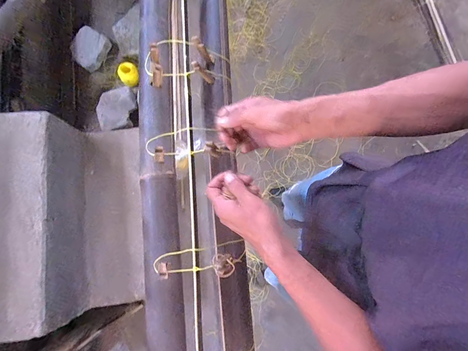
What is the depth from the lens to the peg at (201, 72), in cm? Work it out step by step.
Edges: (191, 62), (214, 82)
True size parallel to the image plane ≈ 5.2 cm
Size in the image = √((214 − 191)² + (82 − 62)²) = 30 px
Focal length ≈ 270 px
Depth = focal length × true size ÷ size in the image = 270 × 5.2 ÷ 30 = 46.8 cm
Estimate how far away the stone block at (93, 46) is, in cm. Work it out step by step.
Edges: (74, 38), (105, 60)
True size parallel to the image plane ≈ 20.9 cm
Size in the image = √((105 − 74)² + (60 − 38)²) = 38 px
Depth = focal length × true size ÷ size in the image = 270 × 20.9 ÷ 38 = 148.5 cm
